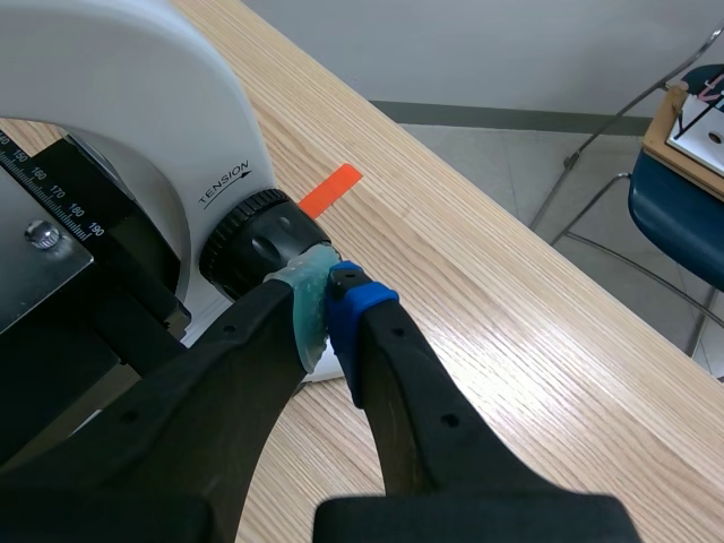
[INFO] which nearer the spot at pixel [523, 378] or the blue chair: The spot at pixel [523, 378]
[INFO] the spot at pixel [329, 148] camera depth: 0.390m
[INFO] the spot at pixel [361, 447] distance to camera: 0.304m
